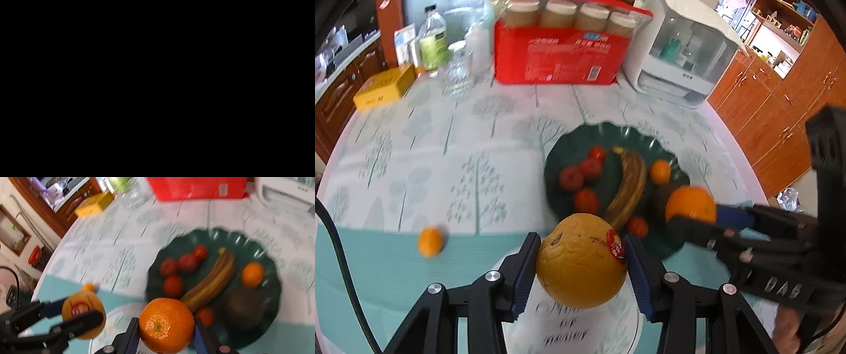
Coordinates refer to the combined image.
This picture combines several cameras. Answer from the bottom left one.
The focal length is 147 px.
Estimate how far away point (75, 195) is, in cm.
113.3
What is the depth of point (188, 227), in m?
0.340
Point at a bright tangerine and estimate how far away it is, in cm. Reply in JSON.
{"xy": [167, 325], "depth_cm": 9.9}
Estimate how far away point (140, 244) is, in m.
0.355
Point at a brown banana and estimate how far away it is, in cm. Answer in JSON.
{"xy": [209, 283], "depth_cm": 21.2}
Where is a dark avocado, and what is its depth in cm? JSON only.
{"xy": [243, 307], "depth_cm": 16.9}
